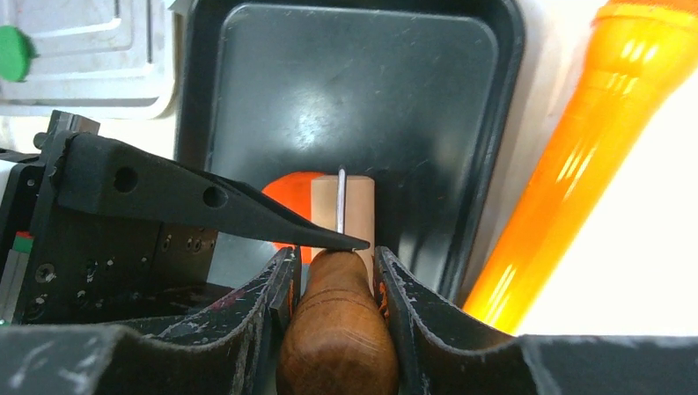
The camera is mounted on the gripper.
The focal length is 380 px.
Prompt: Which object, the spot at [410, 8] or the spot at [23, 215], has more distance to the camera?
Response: spot at [410, 8]

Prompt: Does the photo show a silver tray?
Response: Yes

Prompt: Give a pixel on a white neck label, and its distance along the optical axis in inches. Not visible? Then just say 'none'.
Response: none

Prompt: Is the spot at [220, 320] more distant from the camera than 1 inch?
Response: Yes

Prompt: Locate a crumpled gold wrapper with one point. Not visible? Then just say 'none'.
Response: none

